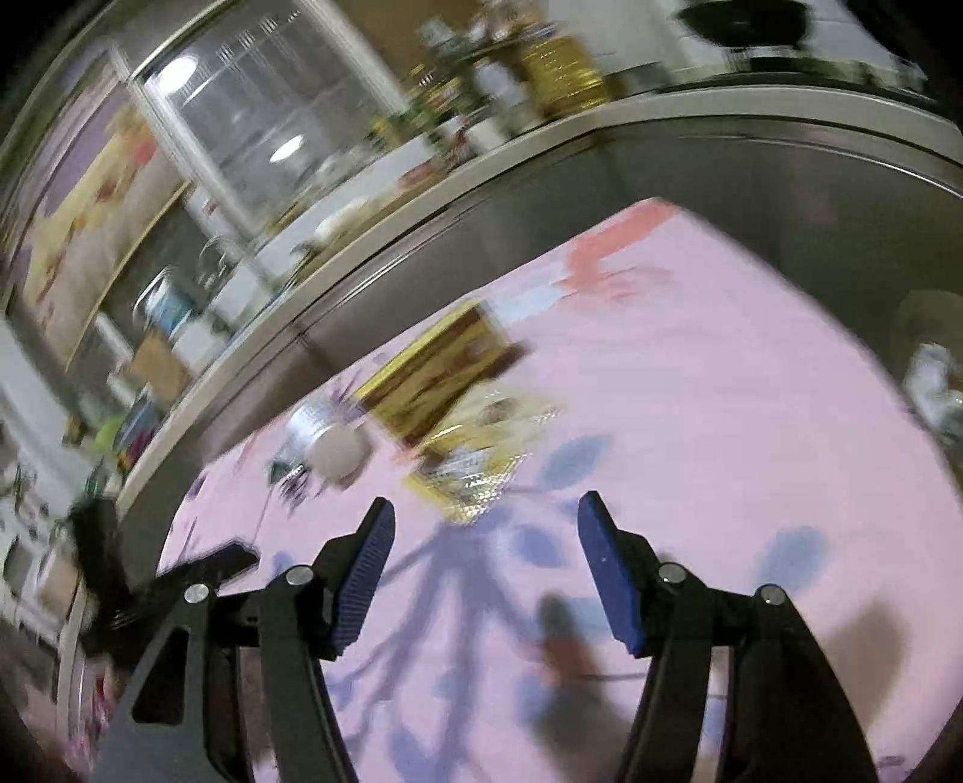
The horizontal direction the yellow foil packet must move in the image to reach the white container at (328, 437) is left.
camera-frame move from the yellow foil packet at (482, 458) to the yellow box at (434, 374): 37 millimetres to the left, 59 millimetres up and 39 millimetres forward
